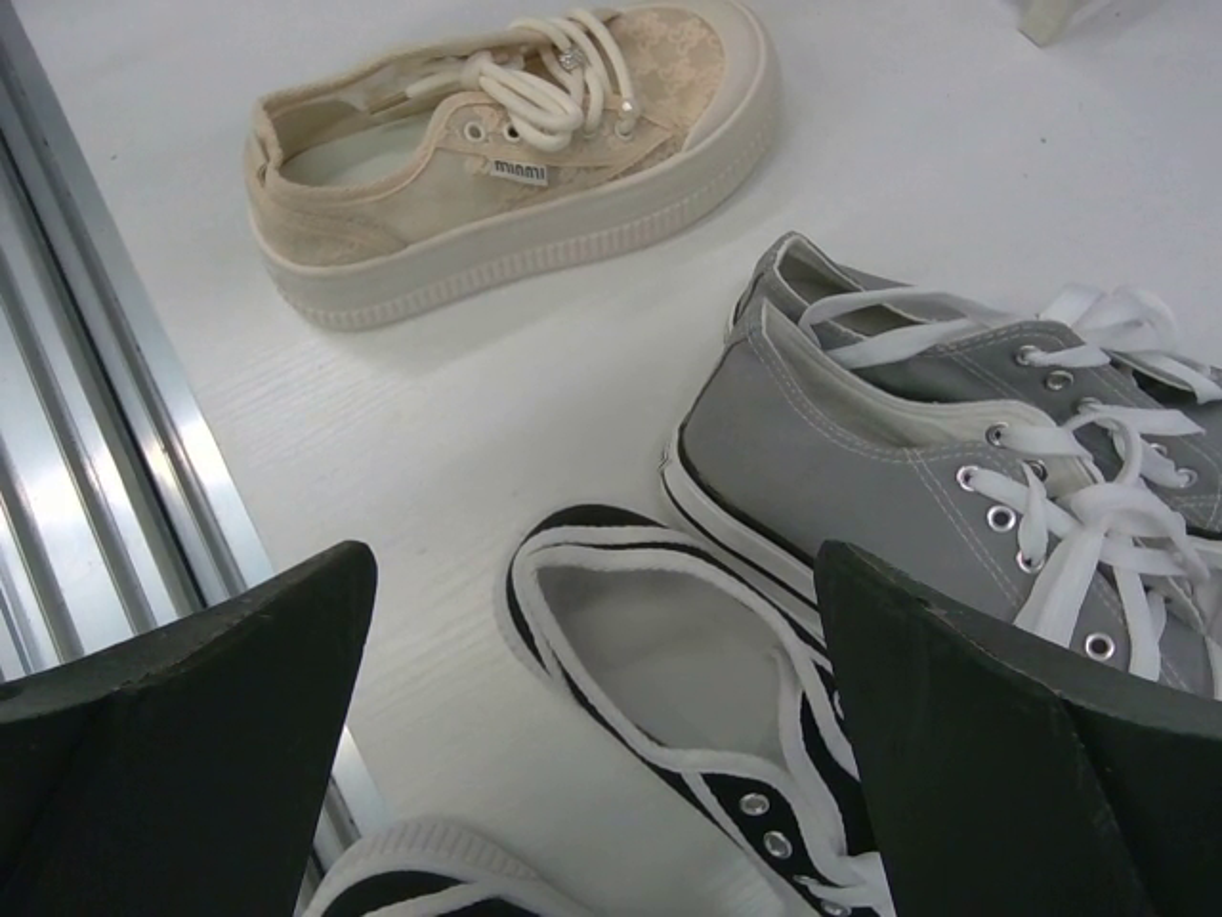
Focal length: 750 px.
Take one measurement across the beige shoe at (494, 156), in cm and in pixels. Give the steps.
Actual size ≈ 23.1 cm
Endpoints: (254, 229), (775, 72)
Size in pixels = sqrt((775 - 254)^2 + (229 - 72)^2) = 544 px
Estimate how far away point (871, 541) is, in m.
0.248
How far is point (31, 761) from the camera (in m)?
0.061
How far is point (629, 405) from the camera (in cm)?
33.1
